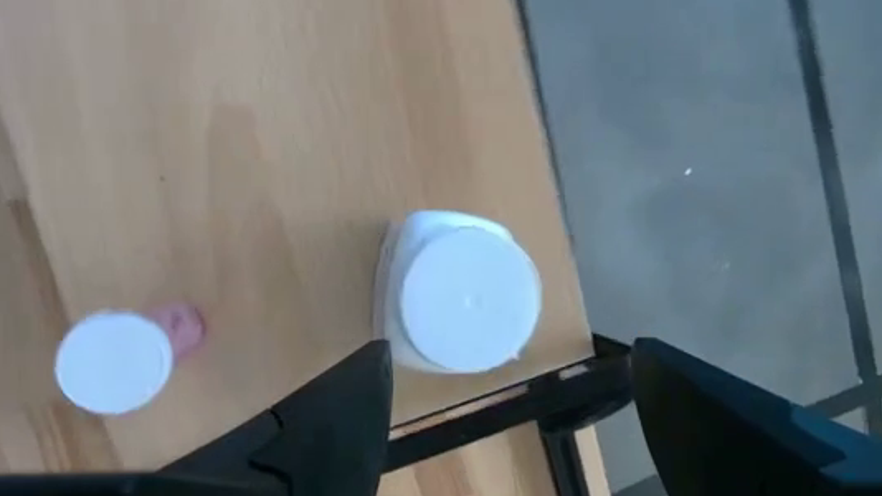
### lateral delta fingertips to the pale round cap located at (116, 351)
About 4.1 inches left.

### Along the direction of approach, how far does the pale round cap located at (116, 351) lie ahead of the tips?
The pale round cap located at (116, 351): 1.1 inches.

